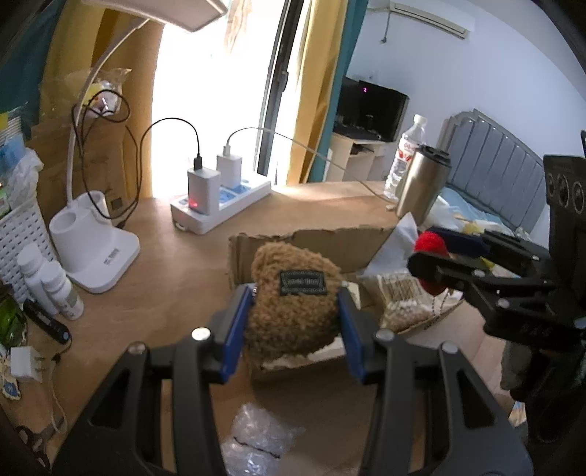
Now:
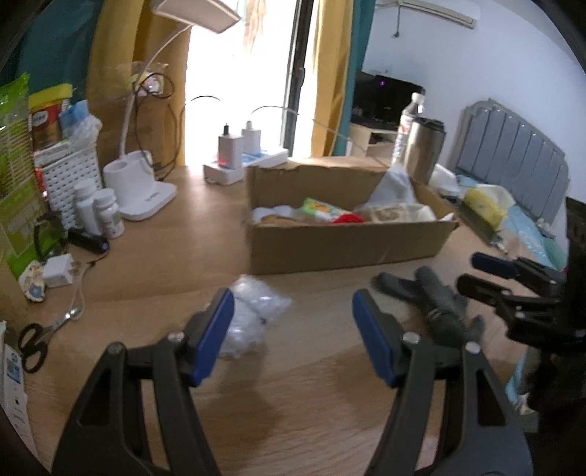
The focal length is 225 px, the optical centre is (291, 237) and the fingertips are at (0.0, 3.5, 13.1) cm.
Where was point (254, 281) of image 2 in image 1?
[258, 413]
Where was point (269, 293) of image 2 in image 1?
[277, 429]
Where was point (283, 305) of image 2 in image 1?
[292, 439]
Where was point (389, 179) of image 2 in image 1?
[397, 236]
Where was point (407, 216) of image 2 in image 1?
[422, 296]
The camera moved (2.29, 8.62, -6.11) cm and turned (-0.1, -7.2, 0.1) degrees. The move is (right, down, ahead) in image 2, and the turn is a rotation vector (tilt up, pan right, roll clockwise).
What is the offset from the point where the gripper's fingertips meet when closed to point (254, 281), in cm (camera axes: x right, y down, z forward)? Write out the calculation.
In image 1: (258, 413)
Lens distortion: too large to triangulate
Depth by eye ≈ 17.9 cm
Right of the camera = (x - centre x) × depth / focal length = (254 - 291) × 17.9 / 225 = -2.9 cm
Down from the camera = (y - centre y) × depth / focal length = (281 - 237) × 17.9 / 225 = 3.5 cm
From the fingertips = (right, down, depth) - fingertips = (-2.9, 3.5, 17.9) - (0.0, 3.5, 13.1) = (-2.9, 0.0, 4.8) cm
Is that point where the fingertips would close? no
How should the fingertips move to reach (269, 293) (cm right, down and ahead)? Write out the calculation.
In image 1: (277, 429)
Lens distortion: too large to triangulate
Depth by eye ≈ 17.4 cm
Right of the camera ≈ -1.7 cm
Down from the camera ≈ 4.5 cm
From the fingertips = (right, down, depth) - fingertips = (-1.7, 4.5, 17.4) - (0.0, 3.5, 13.1) = (-1.7, 1.0, 4.3) cm
Is that point where the fingertips would close? no
